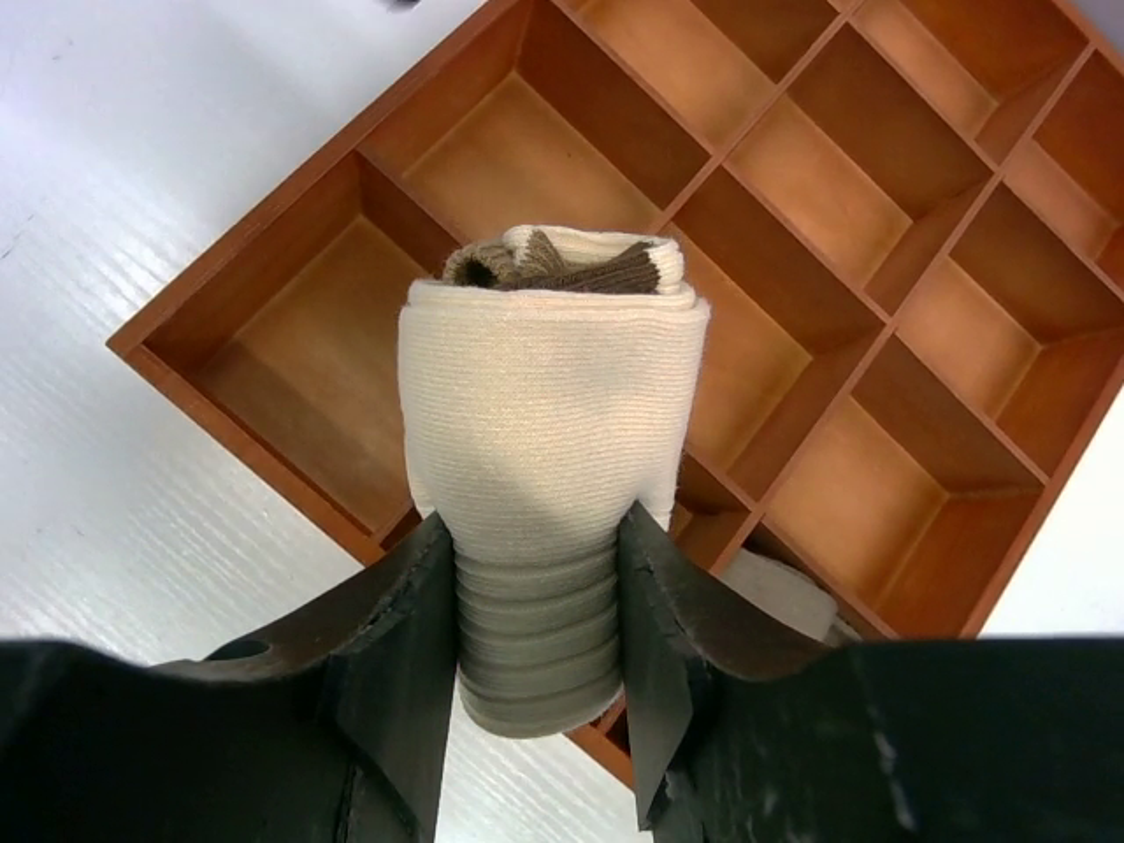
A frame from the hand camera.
- true width of the rolled sock near column 552, row 385: 51mm
- approx. length of the rolled sock near column 552, row 385: 93mm
- the pale sock near column 775, row 589 to the orange tray near column 843, row 178 dist: 188mm
